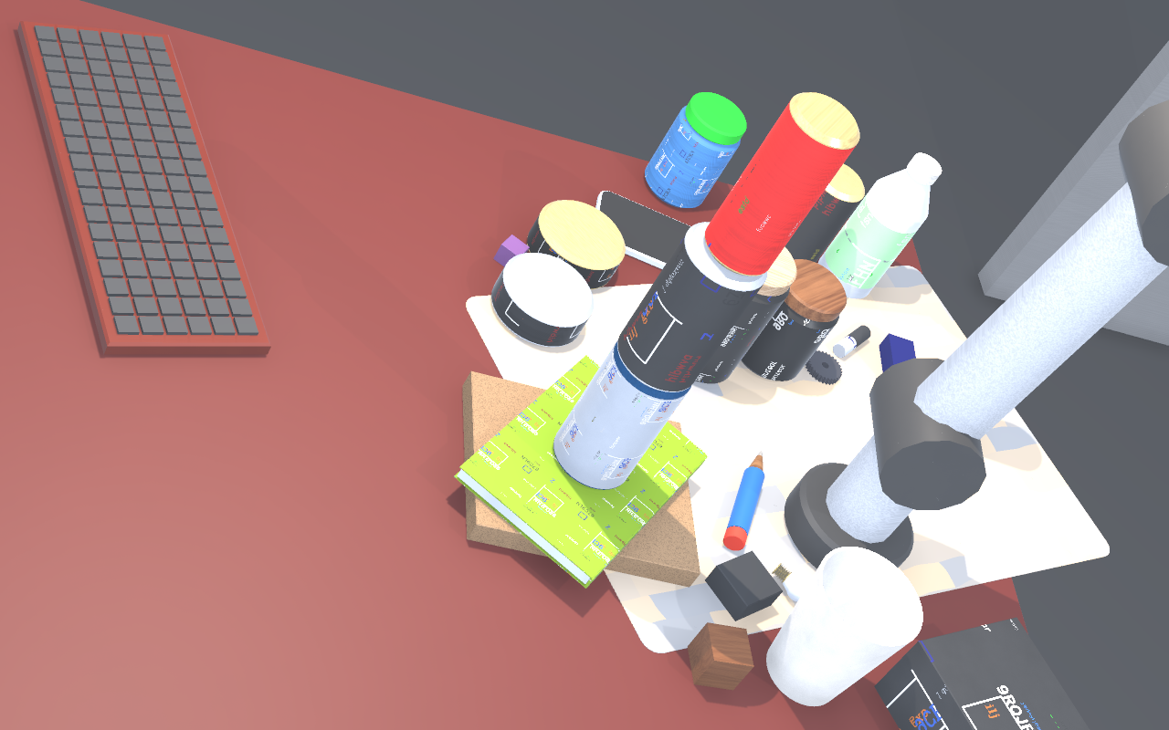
Looking at the bottle at <881, 226> and the can at <782, 183>, the camera sits closer to the can.
Looking at the point at <1149, 183> and the keyboard at <141, 194>, the camera sits closer to the point at <1149, 183>.
Looking at the point at <879, 275> and the point at <488, 63>, the camera sits closer to the point at <879, 275>.
Looking at the point at <607, 334> and the point at <613, 419>, the camera sits closer to the point at <613, 419>.
Looking at the point at <738, 275> and the point at <932, 162>, the camera sits closer to the point at <738, 275>.
The distance from the bottle at <881, 226> to the keyboard at <141, 194> is 69 cm.
